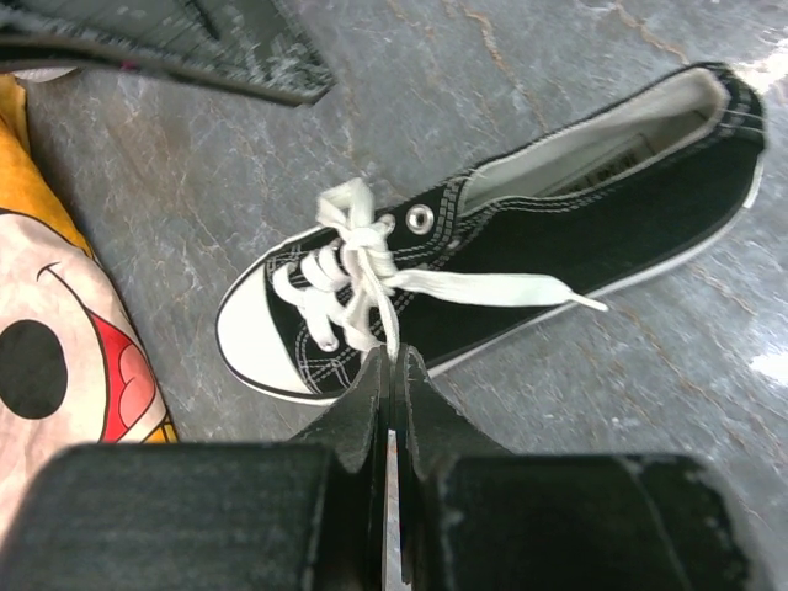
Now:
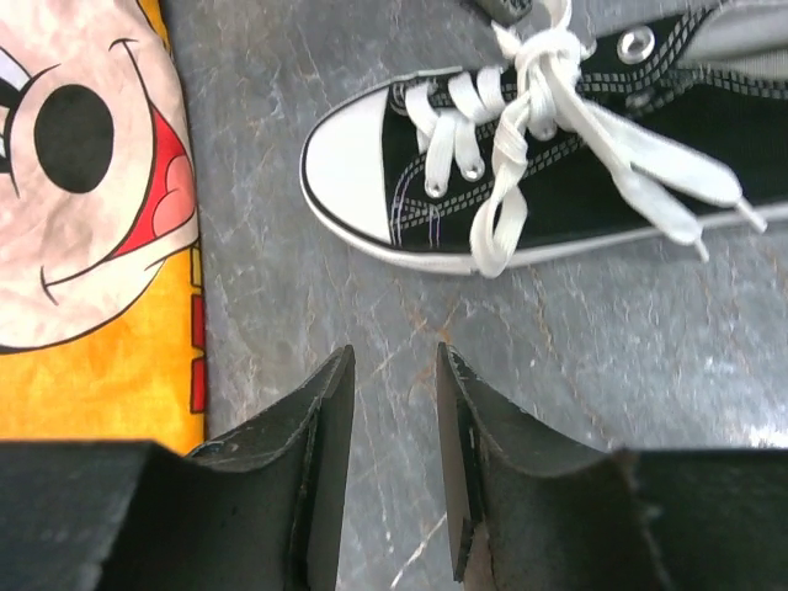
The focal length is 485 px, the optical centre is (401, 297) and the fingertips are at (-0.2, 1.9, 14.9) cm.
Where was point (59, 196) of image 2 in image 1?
[30, 427]
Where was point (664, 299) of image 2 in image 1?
[559, 374]
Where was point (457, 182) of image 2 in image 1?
[343, 336]
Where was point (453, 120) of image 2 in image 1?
[315, 293]
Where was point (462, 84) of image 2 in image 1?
[310, 265]
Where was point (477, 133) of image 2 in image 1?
[339, 297]
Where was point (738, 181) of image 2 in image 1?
[563, 283]
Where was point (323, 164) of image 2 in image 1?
[234, 340]
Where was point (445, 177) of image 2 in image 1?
[331, 336]
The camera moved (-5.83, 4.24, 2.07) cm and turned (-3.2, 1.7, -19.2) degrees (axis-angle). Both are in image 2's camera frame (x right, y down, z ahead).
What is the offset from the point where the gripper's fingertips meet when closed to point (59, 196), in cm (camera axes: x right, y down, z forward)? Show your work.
Match in image 1: (30, 427)
Lens distortion: small
With the camera's turn undone = (30, 427) rotated by (3.2, -1.7, 19.2) degrees = (-9, 268)
Shift in y = 268 - 196 = 72 px
Pixels from centre = 268 - 297 = -29 px
Depth = (focal length * move down - pixels from centre * move ahead) / shift = (485 * 4.24 - (-29) * 2.07) / 72 = (2056.4 - (-60.03)) / 72 = 2116.43 / 72 = 29.4 cm
Right of the camera: about -21.1 cm
Down from the camera: about -6.2 cm
From the fingertips = (right, down, depth) - fingertips = (-21.1, -6.2, 29.4) - (-0.2, 1.9, 14.9) = (-20.9, -8.1, 14.5) cm
Between the fingers? no
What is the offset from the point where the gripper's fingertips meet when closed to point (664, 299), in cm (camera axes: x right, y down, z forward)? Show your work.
Match in image 1: (559, 374)
Lens distortion: small
With the camera's turn undone = (559, 374) rotated by (3.2, -1.7, 19.2) degrees = (513, 391)
Shift in x = 513 - 664 = -151 px
Pixels from centre = 513 - 401 = 112 px
Depth = (focal length * move right - pixels from centre * move ahead) / shift = (485 * (-5.83) - 112 * 2.07) / (-151) = (-2827.55 - 231.84) / (-151) = -3059.39 / (-151) = 20.3 cm
Right of the camera = (x - centre x) * depth / focal length = (664 - 401) * 20.3 / 485 = 11.0 cm
Down from the camera = (y - centre y) * depth / focal length = (299 - 297) * 20.3 / 485 = 0.1 cm
From the fingertips = (right, down, depth) - fingertips = (11.0, 0.1, 20.3) - (-0.2, 1.9, 14.9) = (11.2, -1.8, 5.4) cm
Between the fingers? no
